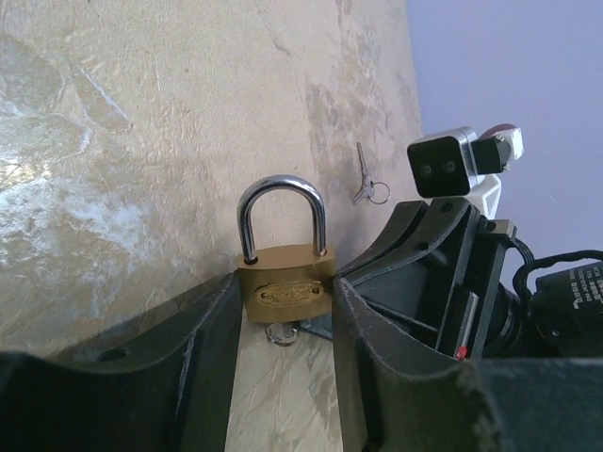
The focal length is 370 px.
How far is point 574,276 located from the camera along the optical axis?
22.4 centimetres

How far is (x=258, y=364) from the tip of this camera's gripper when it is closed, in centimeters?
4.3

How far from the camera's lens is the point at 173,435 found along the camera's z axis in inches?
2.69

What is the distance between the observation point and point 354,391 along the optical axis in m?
0.082

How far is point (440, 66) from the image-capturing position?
22.73 inches

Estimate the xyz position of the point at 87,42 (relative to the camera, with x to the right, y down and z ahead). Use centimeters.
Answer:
(-6.4, -5.4, 10.6)

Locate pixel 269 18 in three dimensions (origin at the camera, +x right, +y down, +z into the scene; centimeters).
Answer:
(-2.0, -11.4, 19.7)

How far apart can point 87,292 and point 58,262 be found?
0.037 ft

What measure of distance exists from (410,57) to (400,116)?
0.144m

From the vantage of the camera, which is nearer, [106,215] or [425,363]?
[425,363]

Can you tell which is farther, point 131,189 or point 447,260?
point 447,260

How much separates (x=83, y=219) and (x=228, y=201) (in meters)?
0.062

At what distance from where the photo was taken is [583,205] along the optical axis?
54.2 centimetres

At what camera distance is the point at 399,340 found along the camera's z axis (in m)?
0.087

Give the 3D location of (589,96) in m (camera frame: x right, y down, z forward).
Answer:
(0.394, -0.185, 0.508)

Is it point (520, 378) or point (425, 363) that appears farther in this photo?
point (425, 363)

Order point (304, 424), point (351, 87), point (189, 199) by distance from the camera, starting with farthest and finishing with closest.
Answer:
point (351, 87), point (304, 424), point (189, 199)

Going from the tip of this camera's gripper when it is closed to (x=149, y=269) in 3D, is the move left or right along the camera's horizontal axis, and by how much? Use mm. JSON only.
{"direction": "left", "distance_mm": 43}

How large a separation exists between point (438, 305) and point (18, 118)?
190mm

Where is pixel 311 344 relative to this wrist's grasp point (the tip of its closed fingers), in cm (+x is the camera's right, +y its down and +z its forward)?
(1.0, 4.1, 6.1)

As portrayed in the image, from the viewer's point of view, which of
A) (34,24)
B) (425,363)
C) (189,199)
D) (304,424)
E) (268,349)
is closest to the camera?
(425,363)

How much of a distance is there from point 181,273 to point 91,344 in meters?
0.037

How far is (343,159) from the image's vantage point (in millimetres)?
273

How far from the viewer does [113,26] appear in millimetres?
114

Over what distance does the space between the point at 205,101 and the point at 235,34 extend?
0.146 feet

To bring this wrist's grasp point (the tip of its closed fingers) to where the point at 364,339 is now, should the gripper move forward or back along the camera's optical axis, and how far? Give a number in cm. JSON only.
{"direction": "back", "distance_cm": 6.2}

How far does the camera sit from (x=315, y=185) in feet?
0.749
